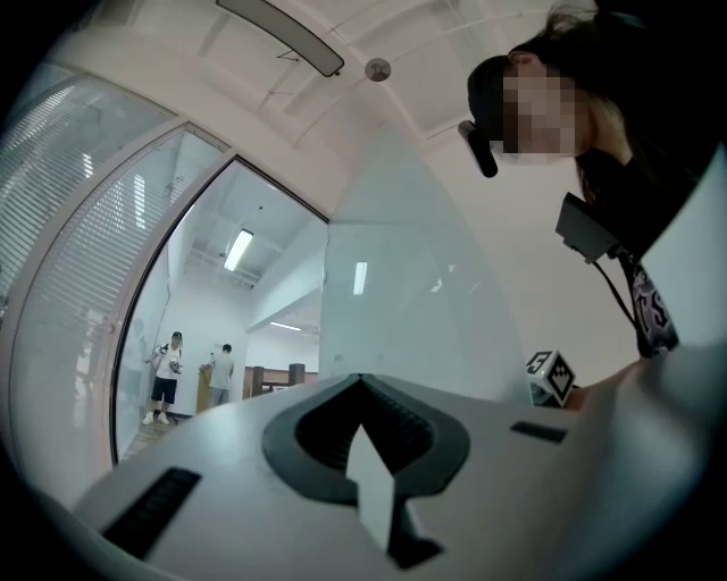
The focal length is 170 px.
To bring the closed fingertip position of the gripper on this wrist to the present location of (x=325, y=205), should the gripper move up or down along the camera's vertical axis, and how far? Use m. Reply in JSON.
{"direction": "up", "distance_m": 0.782}

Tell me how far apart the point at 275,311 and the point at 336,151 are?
2620 millimetres

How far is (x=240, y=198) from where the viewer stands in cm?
230.3

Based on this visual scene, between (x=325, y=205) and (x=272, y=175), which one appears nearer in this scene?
(x=272, y=175)

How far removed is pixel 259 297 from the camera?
3425 mm

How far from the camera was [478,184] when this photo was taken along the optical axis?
1072 mm

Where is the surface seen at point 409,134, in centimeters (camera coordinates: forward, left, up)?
(162.1, -57.5, 189.2)

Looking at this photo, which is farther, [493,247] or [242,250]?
[242,250]

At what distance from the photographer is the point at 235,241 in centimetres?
218.5

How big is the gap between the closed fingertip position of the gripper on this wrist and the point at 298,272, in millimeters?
2624

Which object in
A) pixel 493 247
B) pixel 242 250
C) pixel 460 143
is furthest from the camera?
pixel 242 250

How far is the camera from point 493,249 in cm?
87.6

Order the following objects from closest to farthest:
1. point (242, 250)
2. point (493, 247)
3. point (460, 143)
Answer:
point (493, 247), point (460, 143), point (242, 250)

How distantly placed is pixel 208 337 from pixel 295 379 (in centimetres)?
259.8

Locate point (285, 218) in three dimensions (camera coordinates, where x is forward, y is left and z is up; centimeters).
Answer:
(281.2, 137.4, 128.9)

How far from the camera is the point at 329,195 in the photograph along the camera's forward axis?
1502mm

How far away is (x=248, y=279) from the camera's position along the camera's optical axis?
3.755 m

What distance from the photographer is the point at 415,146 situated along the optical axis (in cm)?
175.4

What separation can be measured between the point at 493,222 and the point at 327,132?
7.304ft

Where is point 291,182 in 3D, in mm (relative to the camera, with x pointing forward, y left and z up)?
(1126, 537, 822)

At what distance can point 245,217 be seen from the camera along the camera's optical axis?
261.3 centimetres

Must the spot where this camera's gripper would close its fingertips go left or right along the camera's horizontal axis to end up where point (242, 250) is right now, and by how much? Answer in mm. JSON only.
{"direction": "left", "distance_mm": 1898}

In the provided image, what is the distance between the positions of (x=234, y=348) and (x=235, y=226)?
2591 millimetres

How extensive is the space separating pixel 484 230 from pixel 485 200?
28.5 centimetres

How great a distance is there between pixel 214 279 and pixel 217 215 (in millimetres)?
1622

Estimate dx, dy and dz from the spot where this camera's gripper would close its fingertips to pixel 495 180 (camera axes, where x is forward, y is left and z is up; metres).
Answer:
(0.872, -1.013, 0.887)

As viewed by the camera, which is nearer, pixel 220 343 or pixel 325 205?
pixel 325 205
